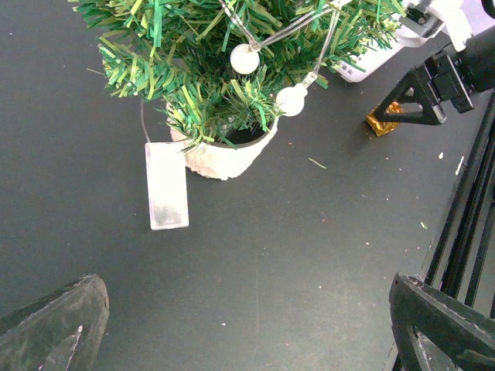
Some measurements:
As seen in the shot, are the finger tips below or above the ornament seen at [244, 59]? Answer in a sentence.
In the shot, the finger tips are below the ornament seen at [244, 59].
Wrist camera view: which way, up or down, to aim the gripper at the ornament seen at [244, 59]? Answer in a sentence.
Move up in the image.
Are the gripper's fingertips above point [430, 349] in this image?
Yes.
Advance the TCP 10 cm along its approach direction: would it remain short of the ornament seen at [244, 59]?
No
